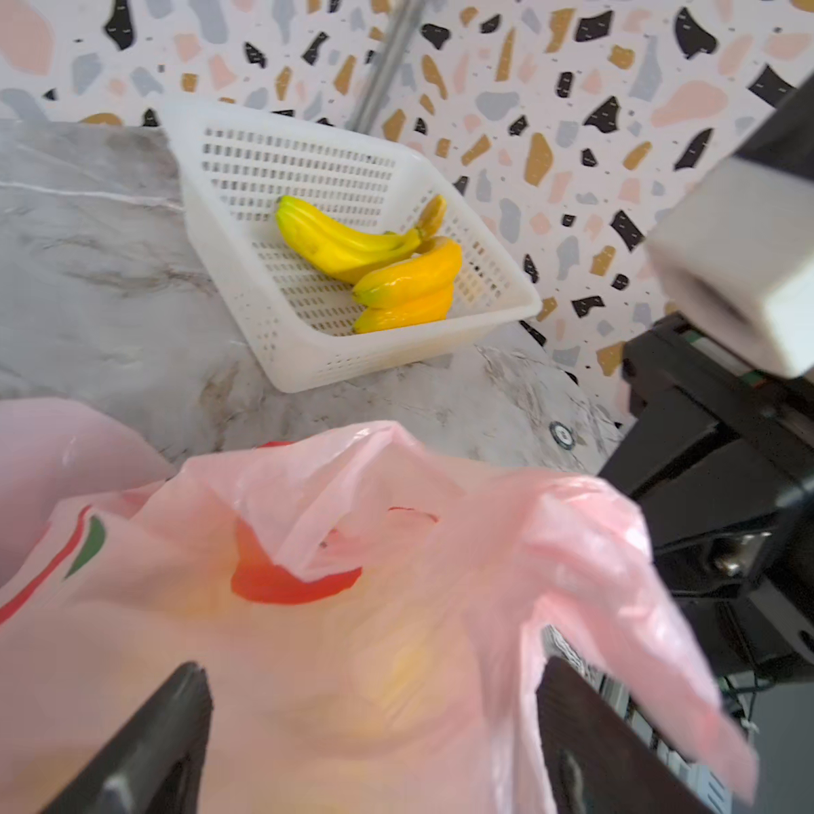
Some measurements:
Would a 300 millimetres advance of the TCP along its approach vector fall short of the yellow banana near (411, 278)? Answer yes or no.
Yes.
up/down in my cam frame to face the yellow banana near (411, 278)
Up.
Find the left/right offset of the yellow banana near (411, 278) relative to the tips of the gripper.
Right: 34 millimetres.
